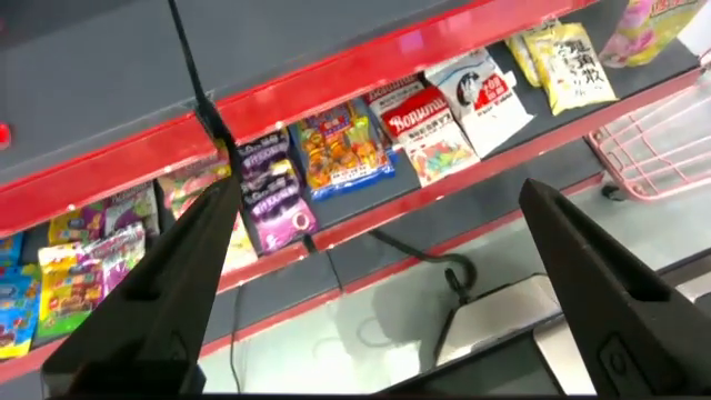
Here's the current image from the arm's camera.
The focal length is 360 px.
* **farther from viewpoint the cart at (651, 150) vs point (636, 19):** cart at (651, 150)
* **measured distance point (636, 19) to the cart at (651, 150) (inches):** 27.2
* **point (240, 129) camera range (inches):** 12.2
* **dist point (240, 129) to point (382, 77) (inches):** 5.1
